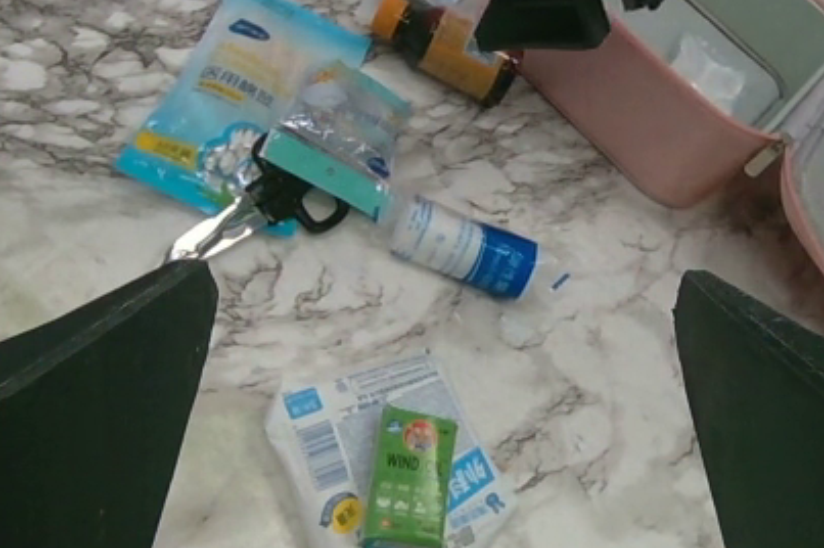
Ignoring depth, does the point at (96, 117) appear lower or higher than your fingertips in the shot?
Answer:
higher
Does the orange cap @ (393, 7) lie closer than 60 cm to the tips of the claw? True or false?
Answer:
true
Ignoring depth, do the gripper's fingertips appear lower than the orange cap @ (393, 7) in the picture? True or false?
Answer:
true
